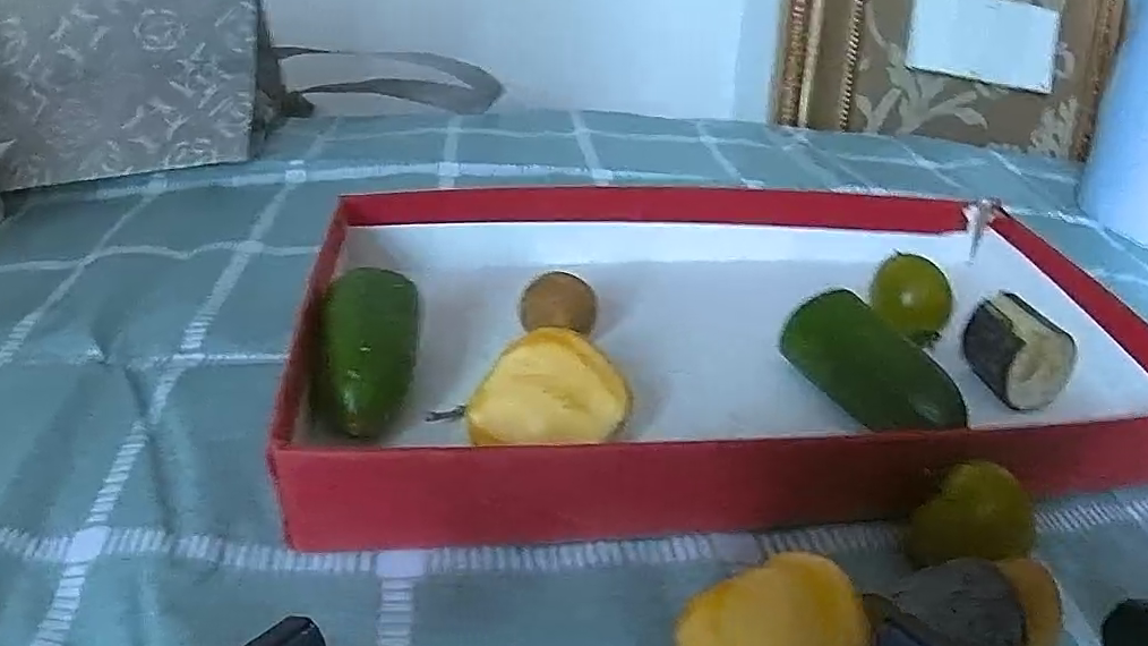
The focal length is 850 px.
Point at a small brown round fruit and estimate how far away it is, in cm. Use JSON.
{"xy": [559, 300], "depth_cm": 29.4}
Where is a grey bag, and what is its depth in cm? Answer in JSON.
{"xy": [77, 78], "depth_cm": 41.8}
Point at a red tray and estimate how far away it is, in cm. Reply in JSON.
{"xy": [724, 491], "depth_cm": 22.1}
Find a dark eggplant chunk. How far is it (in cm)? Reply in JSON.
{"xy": [1016, 349], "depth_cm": 28.3}
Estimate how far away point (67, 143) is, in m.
0.42
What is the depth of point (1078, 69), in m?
0.74
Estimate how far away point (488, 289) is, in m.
0.35
